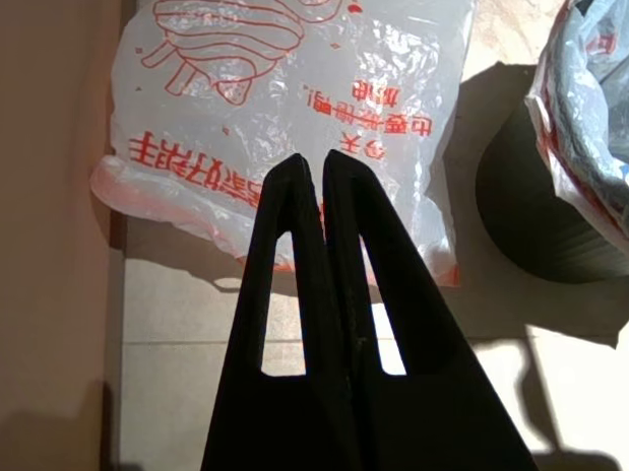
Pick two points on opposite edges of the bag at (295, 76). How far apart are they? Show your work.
Actual size ≈ 36.5 cm
Edges: (116, 55), (455, 96)
Size in pixels = sqrt((455 - 116)^2 + (96 - 55)^2) = 341 px
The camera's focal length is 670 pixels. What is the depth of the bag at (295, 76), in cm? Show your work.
Depth = focal length * actual size / size in pixels = 670 * 36.5 / 341 = 71.7 cm
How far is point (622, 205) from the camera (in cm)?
47.5
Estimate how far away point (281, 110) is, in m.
0.67
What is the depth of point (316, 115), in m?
0.69
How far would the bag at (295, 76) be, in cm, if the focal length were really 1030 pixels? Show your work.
Depth = focal length * actual size / size in pixels = 1030 * 36.5 / 341 = 110.2 cm
